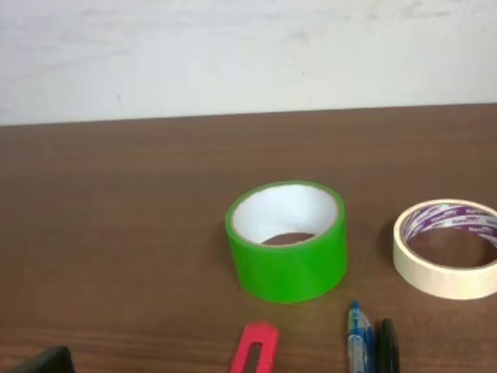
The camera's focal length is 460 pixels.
How wide is the green-edged tape roll at (290, 273), for grasping purposes?
A. 0.054 meters B. 0.082 meters
B

distance the white tape roll at (448, 281) and the green-edged tape roll at (290, 273)
A. 0.109 meters B. 0.054 meters
A

What's the camera's distance to the white tape roll at (448, 281)?
A. 0.319 meters B. 0.219 meters
A

